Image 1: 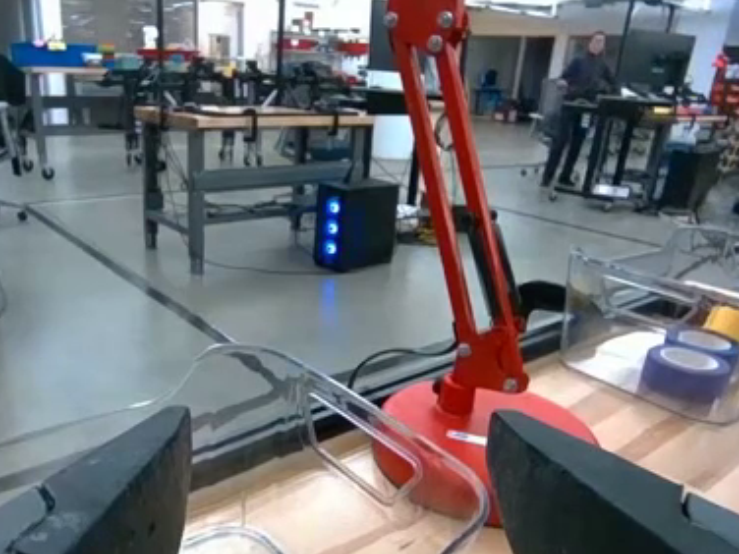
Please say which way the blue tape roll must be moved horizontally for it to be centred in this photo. left
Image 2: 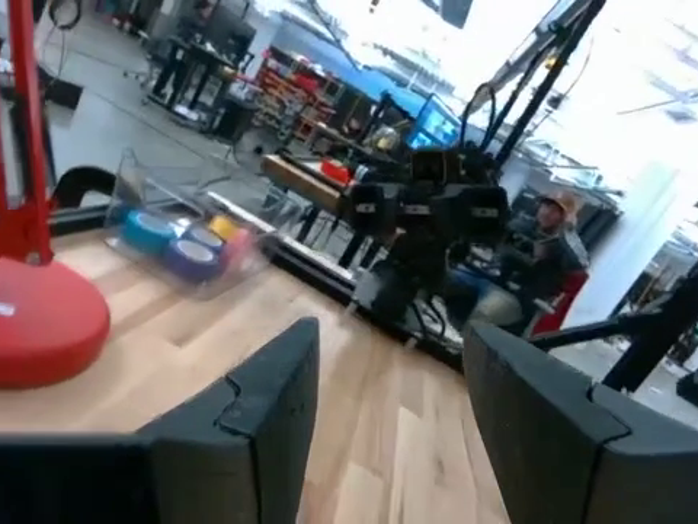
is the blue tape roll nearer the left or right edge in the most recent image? left
